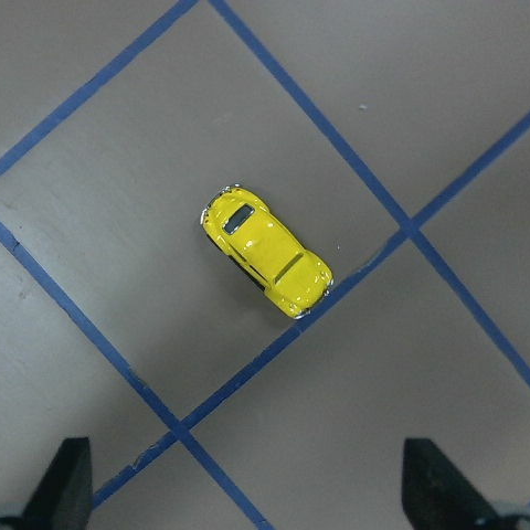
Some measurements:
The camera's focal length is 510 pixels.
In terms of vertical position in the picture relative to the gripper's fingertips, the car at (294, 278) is further up.
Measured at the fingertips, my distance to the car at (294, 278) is 22 cm.
